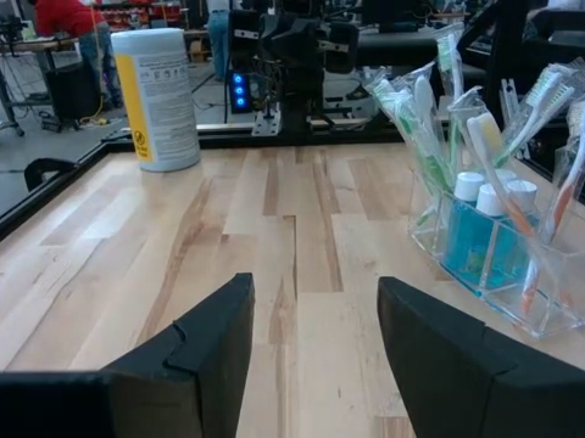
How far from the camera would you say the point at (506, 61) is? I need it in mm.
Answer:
690 mm
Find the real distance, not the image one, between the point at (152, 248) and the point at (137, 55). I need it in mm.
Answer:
287 mm
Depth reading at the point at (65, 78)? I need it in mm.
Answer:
3167 mm
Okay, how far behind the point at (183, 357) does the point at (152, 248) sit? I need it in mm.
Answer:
384 mm
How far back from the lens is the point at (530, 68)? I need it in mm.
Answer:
707 mm
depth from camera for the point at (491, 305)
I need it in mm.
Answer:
347 mm
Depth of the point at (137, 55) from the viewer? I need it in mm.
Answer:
545 mm
